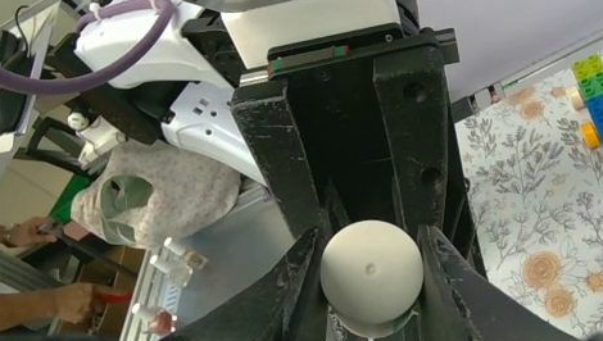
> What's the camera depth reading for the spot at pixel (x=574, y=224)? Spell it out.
fifty-two centimetres
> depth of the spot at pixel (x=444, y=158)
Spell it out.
nineteen centimetres
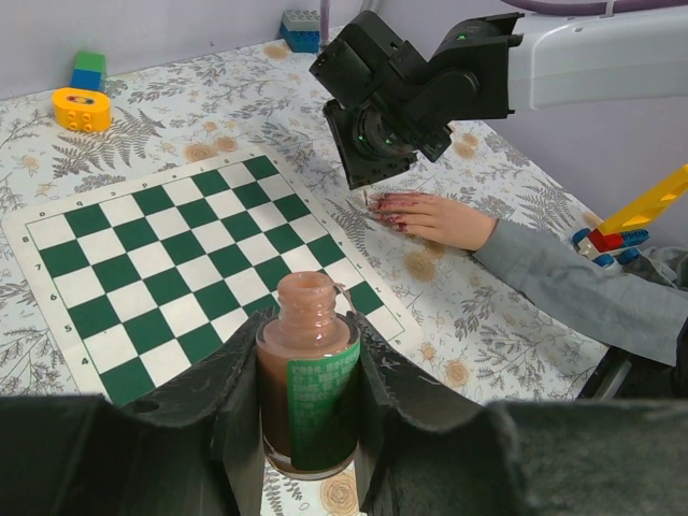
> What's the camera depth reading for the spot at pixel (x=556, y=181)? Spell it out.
eighty-three centimetres
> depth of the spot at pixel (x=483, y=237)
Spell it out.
sixty-one centimetres
